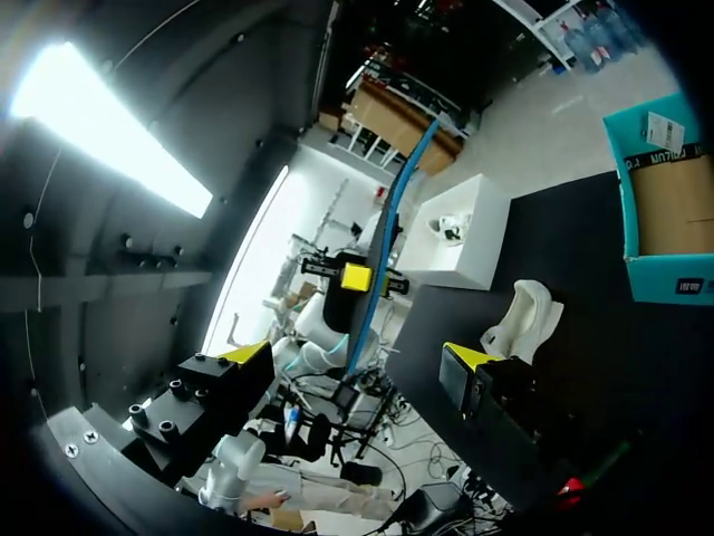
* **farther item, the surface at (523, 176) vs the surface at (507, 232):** The surface at (523, 176)
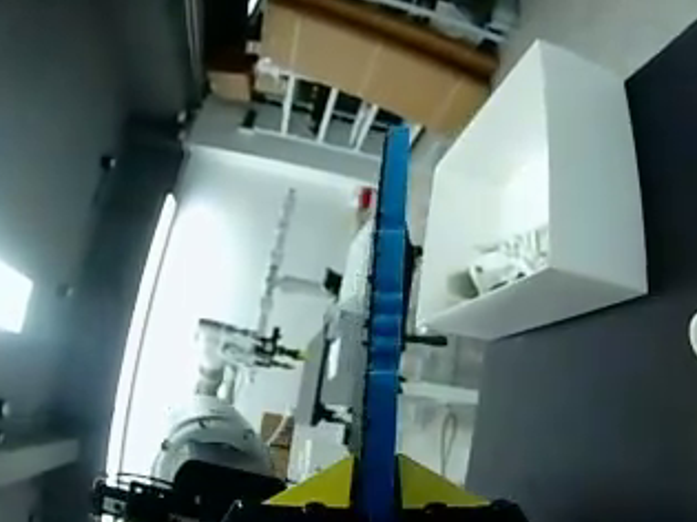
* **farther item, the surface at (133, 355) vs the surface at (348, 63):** The surface at (133, 355)
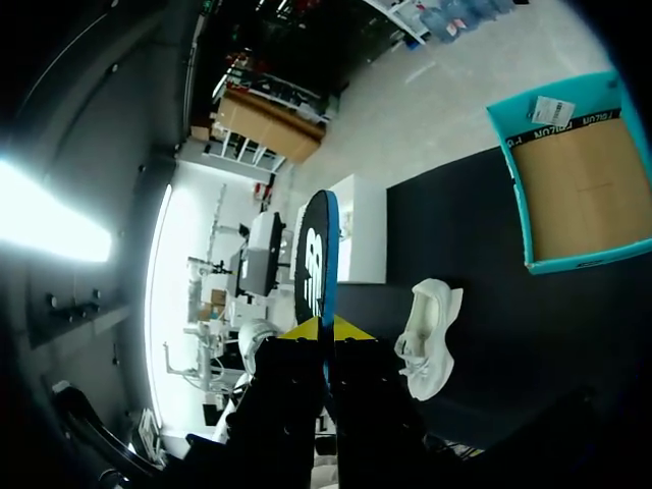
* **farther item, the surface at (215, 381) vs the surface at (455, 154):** The surface at (215, 381)
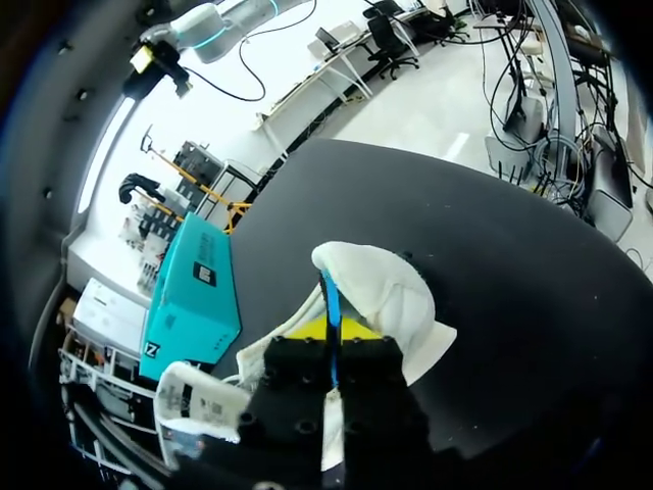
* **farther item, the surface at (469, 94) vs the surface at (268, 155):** The surface at (268, 155)
